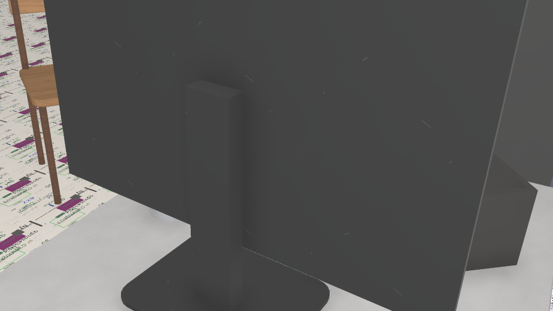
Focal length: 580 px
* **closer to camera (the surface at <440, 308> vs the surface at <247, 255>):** the surface at <440, 308>
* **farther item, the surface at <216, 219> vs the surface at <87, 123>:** the surface at <87, 123>
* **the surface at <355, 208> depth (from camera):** 55 cm
